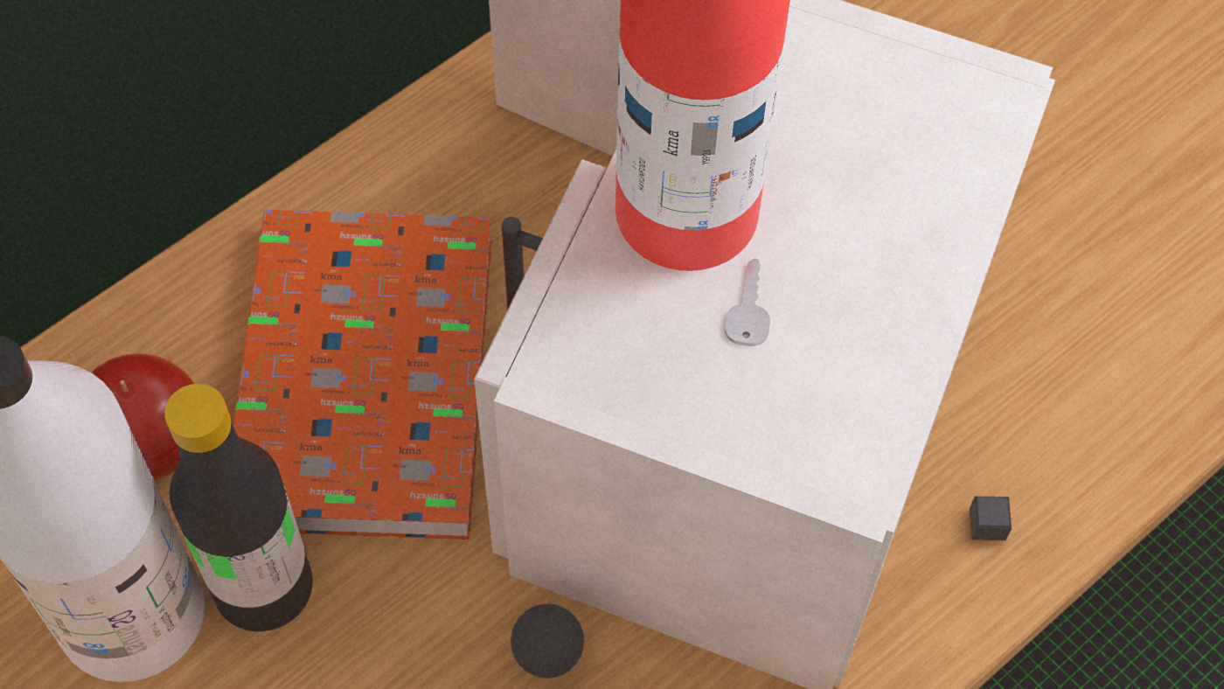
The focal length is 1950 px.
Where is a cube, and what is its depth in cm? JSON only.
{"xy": [990, 518], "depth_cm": 117.5}
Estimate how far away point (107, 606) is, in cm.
104.3
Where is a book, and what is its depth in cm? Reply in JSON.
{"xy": [368, 368], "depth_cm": 121.4}
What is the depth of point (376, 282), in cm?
124.3
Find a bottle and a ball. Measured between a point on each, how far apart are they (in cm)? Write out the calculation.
Bottle: pixel (235, 515), depth ≈ 102.6 cm
Ball: pixel (547, 641), depth ≈ 111.3 cm
Gap in the image plane ≈ 17.9 cm
Depth gap = 111.3 - 102.6 = 8.7 cm
Straight-line distance = sqrt(gap in the image plane^2 + depth gap^2) = sqrt(17.9^2 + 8.7^2) = 19.9 cm
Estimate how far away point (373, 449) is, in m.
1.19
